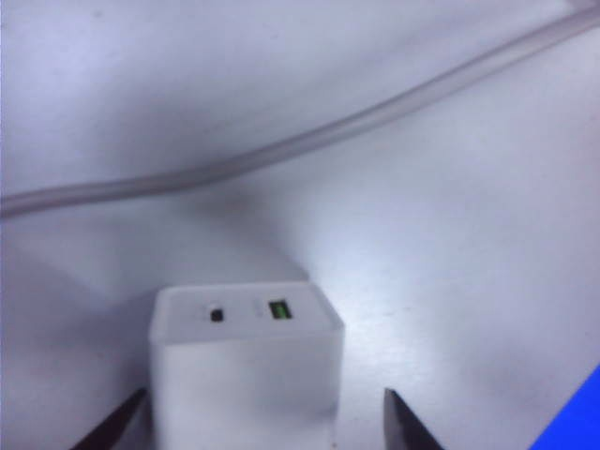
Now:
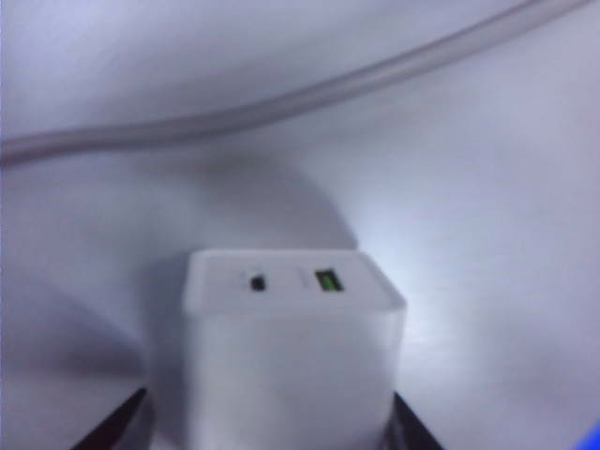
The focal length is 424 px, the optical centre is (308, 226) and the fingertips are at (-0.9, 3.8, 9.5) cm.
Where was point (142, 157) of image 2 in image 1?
[123, 208]
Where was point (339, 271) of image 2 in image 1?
[291, 301]
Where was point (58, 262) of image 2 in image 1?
[45, 302]
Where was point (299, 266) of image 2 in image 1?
[255, 298]
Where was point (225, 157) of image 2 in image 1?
[196, 206]
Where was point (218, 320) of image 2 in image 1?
[181, 348]
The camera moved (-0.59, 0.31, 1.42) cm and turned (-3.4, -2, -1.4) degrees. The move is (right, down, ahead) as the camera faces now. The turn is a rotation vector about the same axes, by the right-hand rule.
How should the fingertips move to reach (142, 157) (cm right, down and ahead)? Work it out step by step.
Match in image 1: (123, 208)
Lens distortion: small
Without the rotation = (123, 208) rotated by (3.4, 2, 1.4) degrees = (140, 179)
Disparity in y = 179 − 157 = 22 px
Pixels from centre = 179 − 226 = -47 px
Depth = (focal length × move down − pixels from centre × move ahead) / disparity = (424 × 0.31 − (-47) × 1.42) / 22 = (131.44 − (-66.74)) / 22 = 198.18 / 22 = 9.0 cm
Right of the camera = (x − centre x) × depth / focal length = (142 − 308) × 9.0 / 424 = -3.5 cm
Down from the camera = (y − centre y) × depth / focal length = (157 − 226) × 9.0 / 424 = -1.5 cm
From the fingertips = (right, down, depth) − fingertips = (-3.5, -1.5, 9.0) − (-0.9, 3.8, 9.5) = (-2.6, -5.3, -0.5) cm
If I closed now, would that point be between the fingertips? no
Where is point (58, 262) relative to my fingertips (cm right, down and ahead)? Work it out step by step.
Match in image 1: (45, 302)
Lens distortion: small
Without the rotation = (45, 302) rotated by (3.4, 2, 1.4) degrees = (66, 269)
Disparity in x = 66 − 58 = 8 px, too small to triangulate
Depth ≈ 10.0 cm
Right of the camera = (x − centre x) × depth / focal length = (58 − 308) × 10.0 / 424 = -5.9 cm
Down from the camera = (y − centre y) × depth / focal length = (262 − 226) × 10.0 / 424 = 0.8 cm
From the fingertips = (right, down, depth) − fingertips = (-5.9, 0.8, 10.0) − (-0.9, 3.8, 9.5) = (-5.0, -3.0, 0.5) cm
If I closed now, would that point be between the fingertips? no
